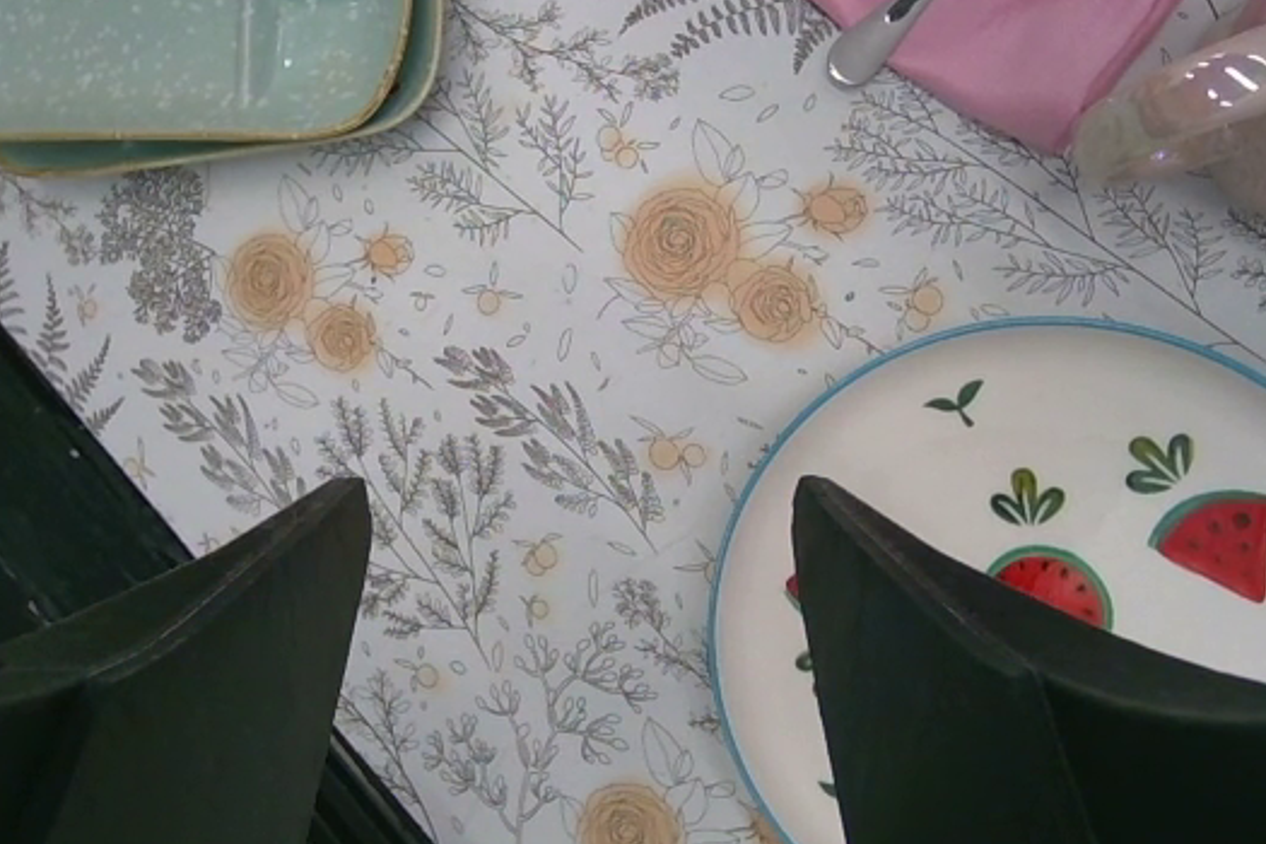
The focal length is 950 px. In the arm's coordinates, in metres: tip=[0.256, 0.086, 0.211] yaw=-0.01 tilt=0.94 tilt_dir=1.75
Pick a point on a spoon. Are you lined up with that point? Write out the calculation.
Spoon: pixel (866, 44)
Going straight down, the gripper lands at: (722, 458)
Offset right in the image ≈ 0.052 m
Offset up in the image ≈ 0.144 m
Image right, in the arm's axes = (cos(yaw), sin(yaw)) = (cos(-0.01), sin(-0.01)) = (1.000, -0.010)
Image up, in the arm's axes = (-sin(yaw), cos(yaw)) = (0.010, 1.000)
Move = offset right × image right + offset up × image up = 0.052 × (1.000, -0.010) + 0.144 × (0.010, 1.000) = (0.053, 0.143) m
Target = tip + move = (0.256, 0.086) + (0.053, 0.143) = (0.309, 0.229) m
Length of the move = √(0.053² + 0.143²) = 0.153 m
Lined up (within 0.02 m)? 0.153 ≥ 0.02, so no
